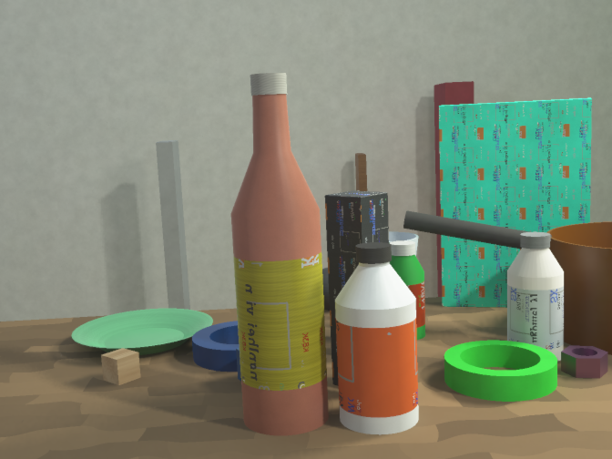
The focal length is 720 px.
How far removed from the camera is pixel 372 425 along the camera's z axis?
0.601 metres

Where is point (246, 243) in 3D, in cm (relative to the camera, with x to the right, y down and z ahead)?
(-4.9, 1.2, 59.1)

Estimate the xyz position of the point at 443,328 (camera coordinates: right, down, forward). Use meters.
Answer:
(0.169, 0.122, 0.889)

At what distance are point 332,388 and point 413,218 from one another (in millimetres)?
258

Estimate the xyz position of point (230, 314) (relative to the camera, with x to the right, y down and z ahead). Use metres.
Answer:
(-0.104, 0.118, 0.998)

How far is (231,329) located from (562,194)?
45.5cm

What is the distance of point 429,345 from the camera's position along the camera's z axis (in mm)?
826

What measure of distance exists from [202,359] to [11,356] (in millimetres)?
249

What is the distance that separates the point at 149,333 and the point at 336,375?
11.85 inches

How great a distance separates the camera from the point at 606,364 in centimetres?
71.4

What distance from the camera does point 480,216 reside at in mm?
957

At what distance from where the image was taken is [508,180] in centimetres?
94.2

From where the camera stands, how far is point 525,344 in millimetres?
739

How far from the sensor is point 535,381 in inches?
25.91

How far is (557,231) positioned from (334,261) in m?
0.348

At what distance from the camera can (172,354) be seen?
835 mm

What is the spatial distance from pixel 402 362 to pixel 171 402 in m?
0.237

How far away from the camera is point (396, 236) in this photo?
1.028 metres
